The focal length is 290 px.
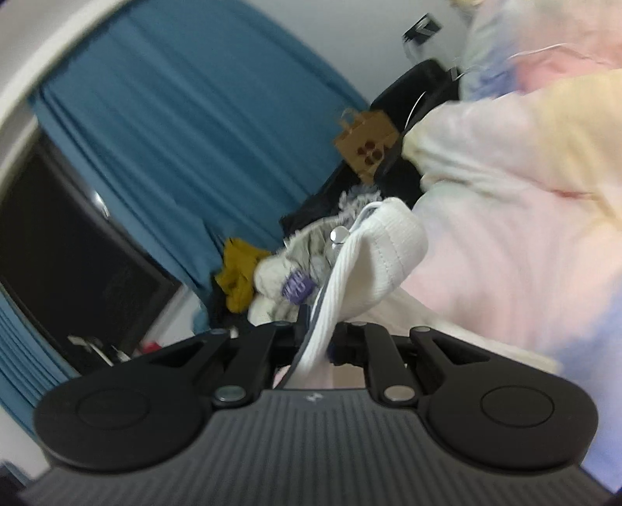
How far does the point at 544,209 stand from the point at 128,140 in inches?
72.21

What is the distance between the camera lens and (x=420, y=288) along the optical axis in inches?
11.71

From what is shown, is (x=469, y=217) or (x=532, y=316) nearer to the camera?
(x=532, y=316)

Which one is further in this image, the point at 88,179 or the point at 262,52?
the point at 262,52

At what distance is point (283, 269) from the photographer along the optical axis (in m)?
0.995

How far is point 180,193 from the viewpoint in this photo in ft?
4.698

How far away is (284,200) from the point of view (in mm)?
1648

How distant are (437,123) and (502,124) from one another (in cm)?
15.1

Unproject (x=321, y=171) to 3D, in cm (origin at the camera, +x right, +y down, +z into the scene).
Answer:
(3.2, -47.4, 172.7)

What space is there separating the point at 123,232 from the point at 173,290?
19.81 inches

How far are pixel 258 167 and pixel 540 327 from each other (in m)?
1.605

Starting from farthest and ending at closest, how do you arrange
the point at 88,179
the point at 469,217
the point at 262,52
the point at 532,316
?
the point at 262,52 → the point at 88,179 → the point at 469,217 → the point at 532,316

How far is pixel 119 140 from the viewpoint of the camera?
1313 mm

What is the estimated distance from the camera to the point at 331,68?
1761 mm

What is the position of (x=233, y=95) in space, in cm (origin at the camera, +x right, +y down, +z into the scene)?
(-51.8, -96.3, 157.6)

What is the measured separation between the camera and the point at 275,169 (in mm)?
1610

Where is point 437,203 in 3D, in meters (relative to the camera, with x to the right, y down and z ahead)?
(0.171, -0.066, 0.383)

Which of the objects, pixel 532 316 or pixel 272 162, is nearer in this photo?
pixel 532 316

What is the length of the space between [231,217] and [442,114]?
128.7cm

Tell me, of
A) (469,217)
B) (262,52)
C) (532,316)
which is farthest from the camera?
(262,52)

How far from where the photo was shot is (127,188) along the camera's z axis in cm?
129.4

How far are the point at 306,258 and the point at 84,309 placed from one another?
1.546 m

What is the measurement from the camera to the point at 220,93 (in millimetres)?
1550
